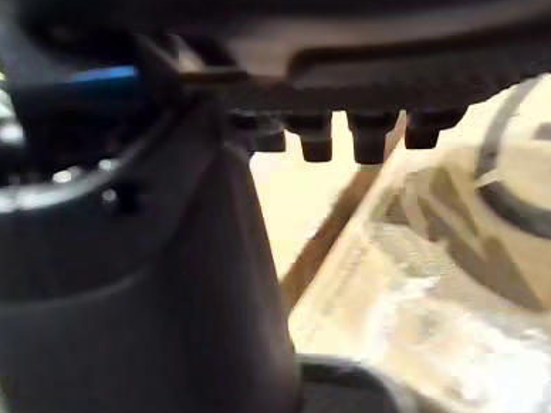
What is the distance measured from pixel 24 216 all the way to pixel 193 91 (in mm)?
25

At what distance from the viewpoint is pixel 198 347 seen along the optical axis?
58mm

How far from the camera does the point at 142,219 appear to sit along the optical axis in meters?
0.052

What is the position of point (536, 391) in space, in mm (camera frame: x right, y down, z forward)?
(65, 46, 103)

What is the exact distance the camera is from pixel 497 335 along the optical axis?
4.58 inches

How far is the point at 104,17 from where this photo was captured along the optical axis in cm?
5.3

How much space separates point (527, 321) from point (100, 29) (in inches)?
4.71

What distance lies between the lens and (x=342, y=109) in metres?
0.066

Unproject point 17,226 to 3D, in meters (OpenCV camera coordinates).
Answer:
(-0.028, 0.002, 0.050)

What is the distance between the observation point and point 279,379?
0.232 ft

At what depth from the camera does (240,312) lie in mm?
62

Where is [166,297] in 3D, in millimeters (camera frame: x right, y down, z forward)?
(-13, 11, 54)

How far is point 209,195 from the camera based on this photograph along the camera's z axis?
0.058 meters

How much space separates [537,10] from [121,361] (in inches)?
2.59

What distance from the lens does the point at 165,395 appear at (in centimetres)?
5.8

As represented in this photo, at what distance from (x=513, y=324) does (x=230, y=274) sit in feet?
0.307

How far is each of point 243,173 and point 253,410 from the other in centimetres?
3.7

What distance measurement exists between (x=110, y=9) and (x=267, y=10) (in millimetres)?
19
